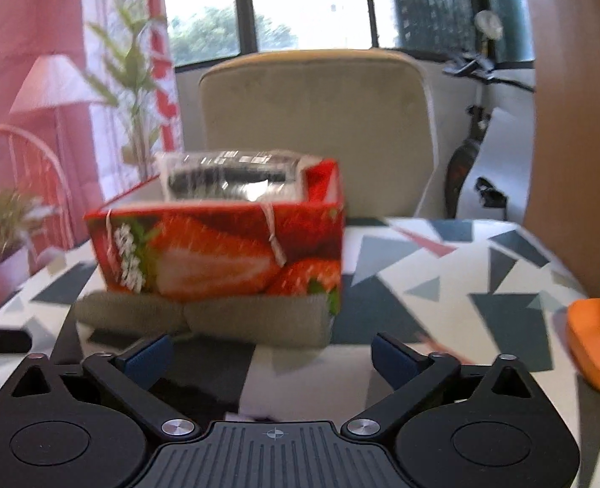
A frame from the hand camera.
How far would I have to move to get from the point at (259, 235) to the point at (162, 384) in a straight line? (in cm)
17.1 centimetres

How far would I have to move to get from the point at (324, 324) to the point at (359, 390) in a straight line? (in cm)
7.1 centimetres

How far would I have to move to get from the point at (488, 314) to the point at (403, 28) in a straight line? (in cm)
189.2 centimetres

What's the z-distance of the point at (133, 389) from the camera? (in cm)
6.4 centimetres

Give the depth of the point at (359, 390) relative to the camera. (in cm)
24.4 centimetres

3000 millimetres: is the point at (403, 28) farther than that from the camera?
No

